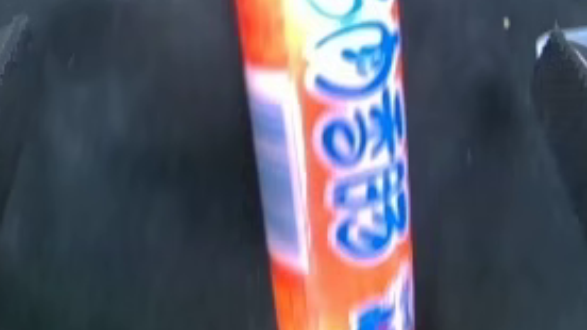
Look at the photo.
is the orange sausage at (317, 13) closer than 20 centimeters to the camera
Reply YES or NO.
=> YES
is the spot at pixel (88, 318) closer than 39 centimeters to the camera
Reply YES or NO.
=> YES
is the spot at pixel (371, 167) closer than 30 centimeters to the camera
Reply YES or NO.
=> YES
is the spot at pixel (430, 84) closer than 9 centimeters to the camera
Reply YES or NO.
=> NO
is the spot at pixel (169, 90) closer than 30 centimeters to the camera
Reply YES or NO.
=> YES
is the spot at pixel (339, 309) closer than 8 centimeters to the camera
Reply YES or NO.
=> NO
